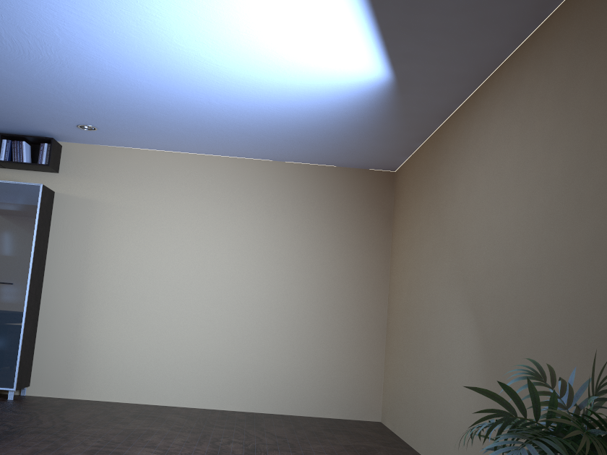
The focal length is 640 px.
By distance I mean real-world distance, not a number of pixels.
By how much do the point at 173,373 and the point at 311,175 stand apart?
2885 millimetres

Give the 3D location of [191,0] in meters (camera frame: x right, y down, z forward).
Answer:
(-0.70, -1.42, 3.99)

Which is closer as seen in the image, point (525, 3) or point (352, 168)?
point (525, 3)

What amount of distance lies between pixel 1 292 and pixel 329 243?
378 cm

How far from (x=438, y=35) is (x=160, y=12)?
1.83m

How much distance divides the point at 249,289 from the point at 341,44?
3.87 m

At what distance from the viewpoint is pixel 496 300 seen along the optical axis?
4333 mm

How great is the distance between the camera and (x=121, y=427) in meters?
5.84

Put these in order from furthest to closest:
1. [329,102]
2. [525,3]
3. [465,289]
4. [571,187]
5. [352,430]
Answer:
[352,430], [329,102], [465,289], [525,3], [571,187]

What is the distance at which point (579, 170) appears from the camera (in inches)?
132

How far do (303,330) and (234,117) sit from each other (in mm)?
2760

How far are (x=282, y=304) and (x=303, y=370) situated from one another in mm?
817

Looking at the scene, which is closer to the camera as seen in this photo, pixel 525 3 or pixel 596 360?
pixel 596 360

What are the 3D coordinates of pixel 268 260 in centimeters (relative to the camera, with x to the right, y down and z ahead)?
(-42, 40, 771)

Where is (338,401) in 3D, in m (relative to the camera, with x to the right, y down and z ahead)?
(0.41, 2.05, 7.55)

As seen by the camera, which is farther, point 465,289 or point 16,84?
point 16,84

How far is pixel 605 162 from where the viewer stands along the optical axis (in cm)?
311

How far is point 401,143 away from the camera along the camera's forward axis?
6761 mm

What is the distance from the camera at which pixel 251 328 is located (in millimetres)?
7587

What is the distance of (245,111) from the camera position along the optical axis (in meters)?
6.08

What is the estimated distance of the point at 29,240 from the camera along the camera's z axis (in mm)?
7072

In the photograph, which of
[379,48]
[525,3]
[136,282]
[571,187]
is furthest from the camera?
[136,282]

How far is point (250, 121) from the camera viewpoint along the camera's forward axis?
638 cm
